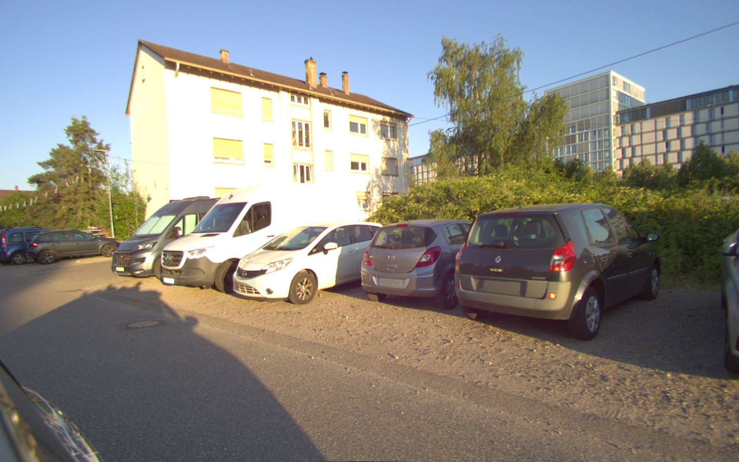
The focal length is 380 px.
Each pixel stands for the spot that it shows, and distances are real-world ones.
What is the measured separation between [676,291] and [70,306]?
11.9 meters

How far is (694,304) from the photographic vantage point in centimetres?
586

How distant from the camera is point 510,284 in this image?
4753mm

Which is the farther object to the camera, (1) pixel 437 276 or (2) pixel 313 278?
(2) pixel 313 278

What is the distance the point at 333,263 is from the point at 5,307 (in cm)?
712

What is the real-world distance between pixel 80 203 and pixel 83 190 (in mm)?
3446

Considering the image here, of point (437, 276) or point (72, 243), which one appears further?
point (72, 243)

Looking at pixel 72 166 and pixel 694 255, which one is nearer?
pixel 694 255

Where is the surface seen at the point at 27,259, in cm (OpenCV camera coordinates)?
(-1647, 142, 1879)

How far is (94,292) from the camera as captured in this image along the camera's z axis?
1033cm

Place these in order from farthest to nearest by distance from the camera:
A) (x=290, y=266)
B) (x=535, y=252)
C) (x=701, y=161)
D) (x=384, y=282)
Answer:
(x=701, y=161), (x=290, y=266), (x=384, y=282), (x=535, y=252)

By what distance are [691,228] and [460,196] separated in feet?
18.1

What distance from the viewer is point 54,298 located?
939 cm

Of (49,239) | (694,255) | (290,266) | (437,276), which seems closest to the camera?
(437,276)

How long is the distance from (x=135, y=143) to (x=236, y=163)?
9220 millimetres

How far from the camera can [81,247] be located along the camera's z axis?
64.4 ft

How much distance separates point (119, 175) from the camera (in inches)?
909

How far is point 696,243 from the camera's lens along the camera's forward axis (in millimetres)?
7874

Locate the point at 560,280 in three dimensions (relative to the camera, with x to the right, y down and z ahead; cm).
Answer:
(222, 55, 432)

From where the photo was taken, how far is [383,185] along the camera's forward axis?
30.2m

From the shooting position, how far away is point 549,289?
432 centimetres

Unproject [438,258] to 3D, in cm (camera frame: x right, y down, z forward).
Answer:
(118, 45, 610)

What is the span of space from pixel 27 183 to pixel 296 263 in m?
81.2
